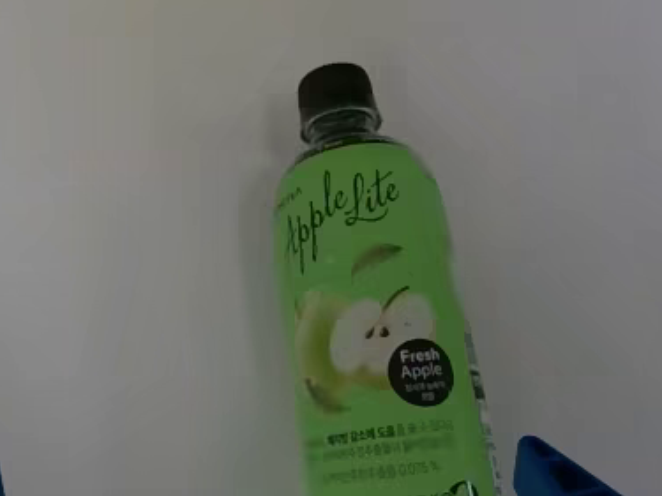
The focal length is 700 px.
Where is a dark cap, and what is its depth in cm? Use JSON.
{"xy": [327, 89], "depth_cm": 27.0}
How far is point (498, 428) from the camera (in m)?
0.277
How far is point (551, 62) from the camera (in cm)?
34.2
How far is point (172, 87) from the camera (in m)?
0.312
